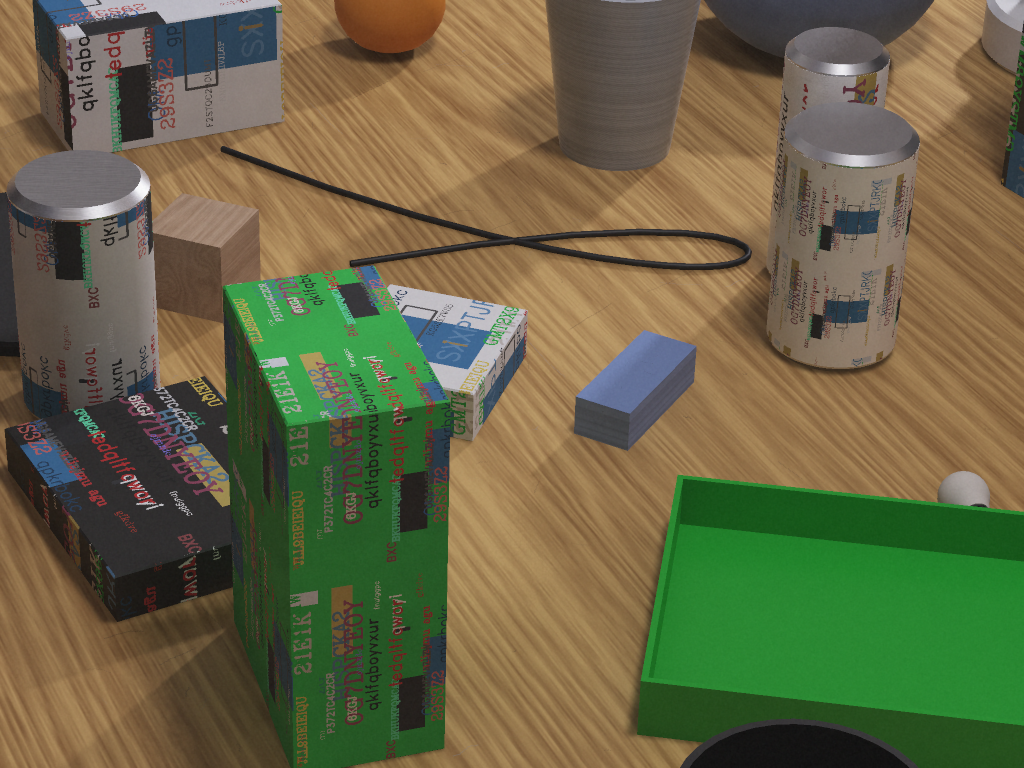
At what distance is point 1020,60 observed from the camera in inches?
58.21

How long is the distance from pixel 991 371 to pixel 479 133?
1.191ft

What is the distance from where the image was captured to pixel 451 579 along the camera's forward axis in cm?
118.7

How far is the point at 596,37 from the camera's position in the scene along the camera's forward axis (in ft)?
4.825

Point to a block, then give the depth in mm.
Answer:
[634,390], 1285 mm

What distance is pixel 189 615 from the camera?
1.159m

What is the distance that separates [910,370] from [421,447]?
41.7 cm

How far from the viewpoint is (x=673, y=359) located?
1310 millimetres

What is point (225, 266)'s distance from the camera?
1.356 metres

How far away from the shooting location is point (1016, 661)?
1143 mm

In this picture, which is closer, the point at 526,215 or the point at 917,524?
the point at 917,524

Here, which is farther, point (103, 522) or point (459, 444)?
point (459, 444)

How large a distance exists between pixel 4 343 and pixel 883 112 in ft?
1.481

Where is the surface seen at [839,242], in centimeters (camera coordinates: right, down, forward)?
(16.0, -6.9, 130.1)

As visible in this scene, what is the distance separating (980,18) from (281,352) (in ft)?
2.710

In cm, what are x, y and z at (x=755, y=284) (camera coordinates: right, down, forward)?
(12.9, -5.3, 141.8)

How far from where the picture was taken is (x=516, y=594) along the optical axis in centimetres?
117.9

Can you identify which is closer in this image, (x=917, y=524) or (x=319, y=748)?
(x=319, y=748)
